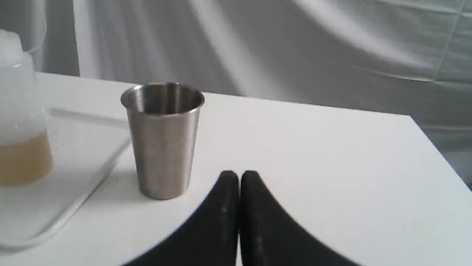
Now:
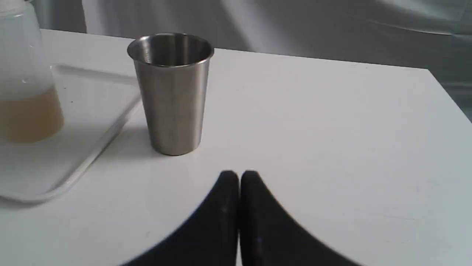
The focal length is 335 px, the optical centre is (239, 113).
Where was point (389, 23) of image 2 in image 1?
[372, 70]
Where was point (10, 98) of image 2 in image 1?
[3, 142]
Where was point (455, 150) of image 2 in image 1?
[437, 197]
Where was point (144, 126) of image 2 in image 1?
[133, 170]
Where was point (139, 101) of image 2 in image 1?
[129, 145]
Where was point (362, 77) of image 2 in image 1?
[347, 123]
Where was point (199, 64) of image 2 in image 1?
[190, 113]
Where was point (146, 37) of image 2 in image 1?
[140, 86]
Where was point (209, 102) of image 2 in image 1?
[198, 146]
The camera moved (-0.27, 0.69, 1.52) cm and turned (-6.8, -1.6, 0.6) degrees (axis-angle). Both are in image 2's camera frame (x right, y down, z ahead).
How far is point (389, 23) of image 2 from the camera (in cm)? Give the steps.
Match in image 1: (372, 70)
Lens distortion: small
Corrected for the turn = (372, 70) rotated by (6.8, 1.6, -0.6) degrees = (386, 26)
Parallax in x = 386 - 389 = -3 px, too small to triangulate
Depth by eye ≈ 128.0 cm
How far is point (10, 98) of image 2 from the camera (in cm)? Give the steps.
Match in image 1: (3, 142)
Lens distortion: small
Corrected for the turn = (3, 142) rotated by (6.8, 1.6, -0.6) degrees = (18, 104)
Parallax in x = 18 - 10 = 8 px, too small to triangulate
Depth by eye ≈ 36.8 cm
